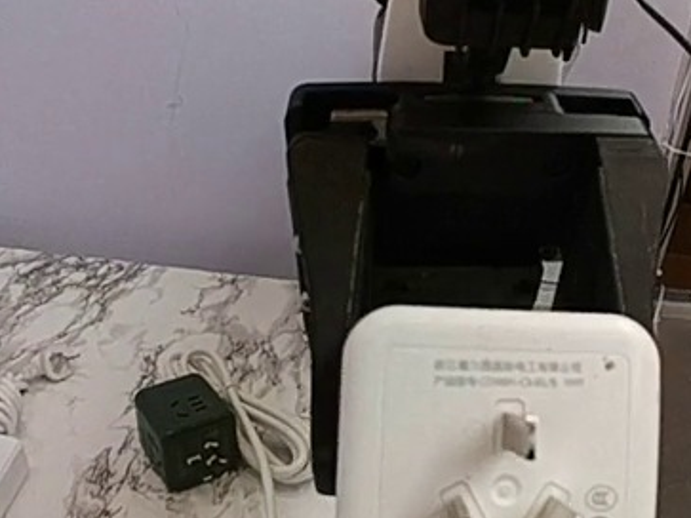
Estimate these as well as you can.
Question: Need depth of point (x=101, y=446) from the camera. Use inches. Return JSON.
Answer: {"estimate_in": 18.0}

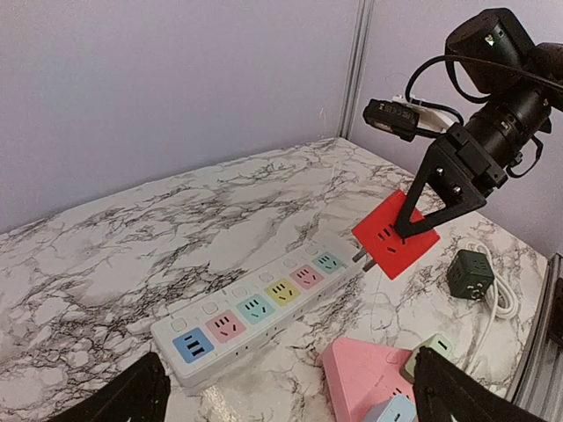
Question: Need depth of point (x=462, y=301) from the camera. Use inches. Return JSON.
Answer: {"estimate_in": 15.7}

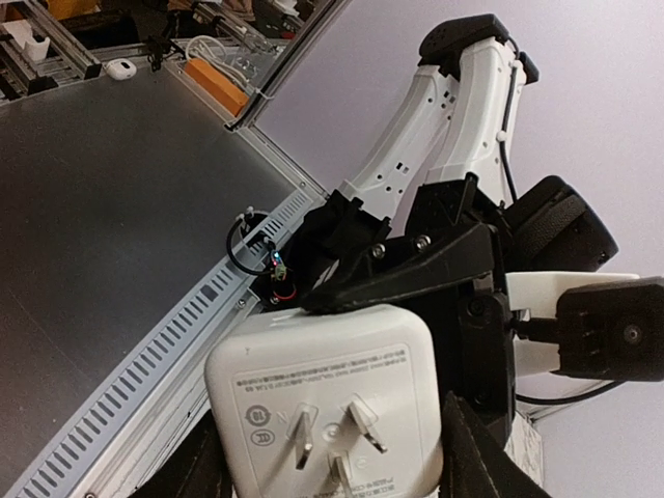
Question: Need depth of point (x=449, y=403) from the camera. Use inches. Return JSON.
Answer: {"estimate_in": 3.5}

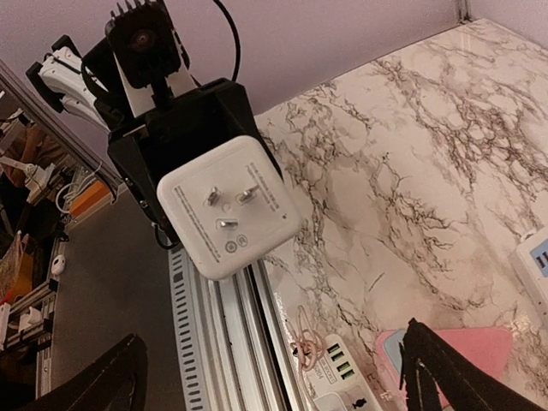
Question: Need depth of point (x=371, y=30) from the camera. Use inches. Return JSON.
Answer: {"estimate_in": 22.8}

